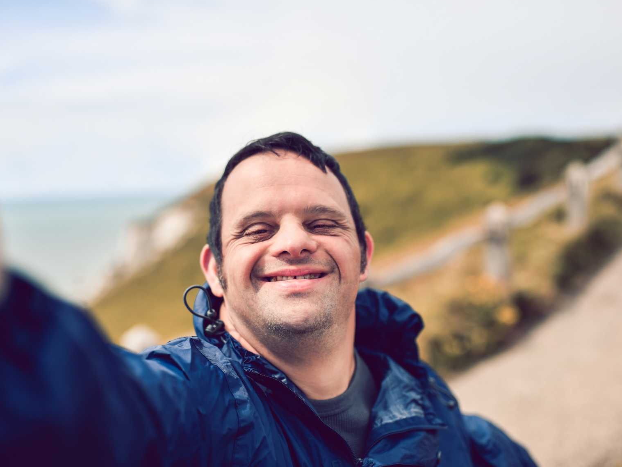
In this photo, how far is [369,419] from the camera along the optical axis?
195 cm

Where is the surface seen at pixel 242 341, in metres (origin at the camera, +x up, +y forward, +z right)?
(-0.47, 1.88, -0.30)

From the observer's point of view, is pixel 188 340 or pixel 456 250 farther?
pixel 456 250

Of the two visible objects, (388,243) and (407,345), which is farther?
(388,243)

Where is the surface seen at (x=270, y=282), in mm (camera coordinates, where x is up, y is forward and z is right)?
(-206, 1783, -167)

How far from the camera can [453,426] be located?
2108 millimetres

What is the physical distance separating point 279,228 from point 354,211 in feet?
1.92

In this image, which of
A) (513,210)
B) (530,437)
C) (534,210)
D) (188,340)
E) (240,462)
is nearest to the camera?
(240,462)

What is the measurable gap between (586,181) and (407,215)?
37.8ft

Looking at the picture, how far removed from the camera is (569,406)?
17.7 ft

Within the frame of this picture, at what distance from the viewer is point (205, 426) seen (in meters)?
1.31

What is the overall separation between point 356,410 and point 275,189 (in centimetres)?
107

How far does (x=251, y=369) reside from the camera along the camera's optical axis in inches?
63.3

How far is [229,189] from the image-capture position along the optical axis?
6.82 feet

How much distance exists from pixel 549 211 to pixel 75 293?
121 feet

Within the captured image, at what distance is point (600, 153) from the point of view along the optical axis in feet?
61.7

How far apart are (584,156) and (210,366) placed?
22.1 metres

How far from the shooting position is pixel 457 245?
342 inches

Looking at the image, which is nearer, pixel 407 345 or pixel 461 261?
pixel 407 345

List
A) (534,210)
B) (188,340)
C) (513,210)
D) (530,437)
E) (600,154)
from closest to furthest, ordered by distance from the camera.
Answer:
(188,340) < (530,437) < (534,210) < (513,210) < (600,154)

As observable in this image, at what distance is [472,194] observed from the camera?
66.0ft

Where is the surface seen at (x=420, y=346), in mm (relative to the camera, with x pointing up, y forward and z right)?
(-1728, 6494, 1675)

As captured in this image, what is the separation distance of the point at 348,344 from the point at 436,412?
56 centimetres
